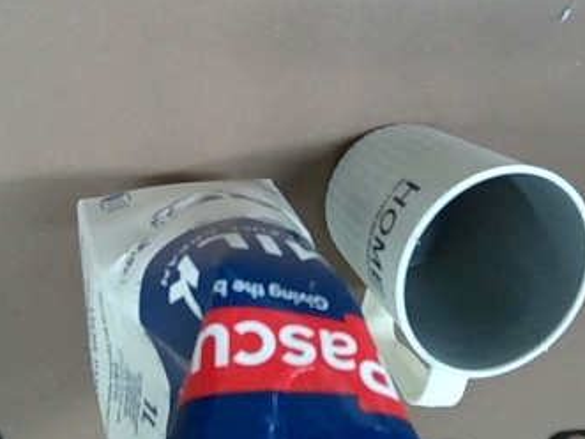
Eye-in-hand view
**Question:** How far is the milk @ x=274, y=388 from me, looking through this camera? Reply in plain English.
**Answer:** 4.7 inches from the camera.

**Question:** What's the depth of the point at x=230, y=204 in this frame? Reply in plain English.
**Answer:** The depth is 8.1 inches.

**Question:** From this vantage point, how far off is the point at x=110, y=388? Reply in plain English.
**Answer:** Roughly 7.8 inches from the viewpoint.

